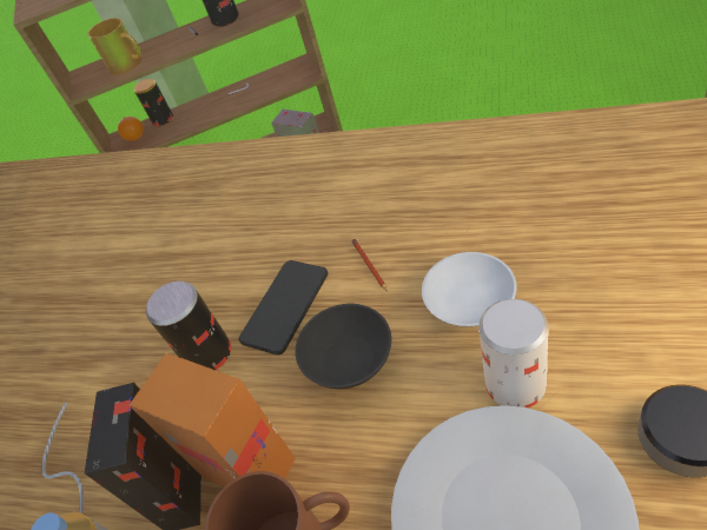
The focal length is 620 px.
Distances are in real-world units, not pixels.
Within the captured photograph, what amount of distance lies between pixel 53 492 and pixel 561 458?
0.59 metres

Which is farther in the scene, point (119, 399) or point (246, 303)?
point (246, 303)

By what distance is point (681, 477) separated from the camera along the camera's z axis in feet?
1.98

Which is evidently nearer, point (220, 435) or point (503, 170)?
point (220, 435)

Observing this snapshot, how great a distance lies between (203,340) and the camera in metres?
0.76

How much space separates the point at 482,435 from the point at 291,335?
0.28 m

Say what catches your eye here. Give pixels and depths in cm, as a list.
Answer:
- can (688, 430): 59.6 cm
- box (211, 422): 54.3 cm

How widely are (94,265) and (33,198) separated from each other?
277 millimetres

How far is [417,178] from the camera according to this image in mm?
957

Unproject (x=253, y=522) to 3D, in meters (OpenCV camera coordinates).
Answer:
(-0.104, 0.268, 0.640)

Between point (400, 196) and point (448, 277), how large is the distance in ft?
0.62

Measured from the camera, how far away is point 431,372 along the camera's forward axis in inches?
28.92

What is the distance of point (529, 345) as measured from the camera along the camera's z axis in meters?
0.59

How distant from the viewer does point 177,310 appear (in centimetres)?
72.1

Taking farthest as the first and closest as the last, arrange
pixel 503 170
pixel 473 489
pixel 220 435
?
pixel 503 170 > pixel 473 489 > pixel 220 435

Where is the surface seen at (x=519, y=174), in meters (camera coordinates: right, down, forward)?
(0.242, -0.132, 0.914)

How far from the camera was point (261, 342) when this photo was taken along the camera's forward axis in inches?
31.82

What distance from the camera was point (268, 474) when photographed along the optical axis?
0.58 m
